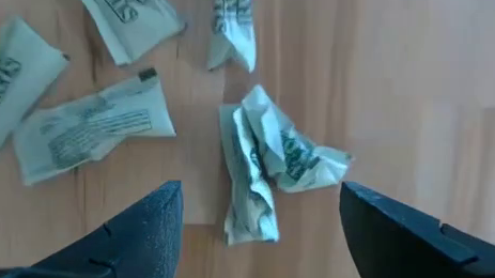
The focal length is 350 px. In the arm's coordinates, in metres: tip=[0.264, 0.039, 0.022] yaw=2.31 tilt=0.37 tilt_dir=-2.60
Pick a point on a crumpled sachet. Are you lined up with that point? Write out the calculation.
Crumpled sachet: at (250, 176)
Going straight down, the gripper lands at: (257, 185)
Error right in the picture ≈ -0.002 m
Error up in the picture ≈ 0.003 m
Picture right, in the arm's axes = (cos(yaw), sin(yaw)) = (cos(2.31), sin(2.31)) = (-0.674, 0.739)
Picture up, in the arm's axes = (-sin(yaw), cos(yaw)) = (-0.739, -0.674)
Move = error right × picture right + error up × picture up = -0.002 × (-0.674, 0.739) + 0.003 × (-0.739, -0.674) = (-0.001, -0.004) m
New position = tip + move = (0.264, 0.039) + (-0.001, -0.004) = (0.263, 0.035) m
Length of the move = √((-0.001)² + (-0.004)²) = 0.004 m
Lined up (within 0.02 m)? 0.004 < 0.02, so yes
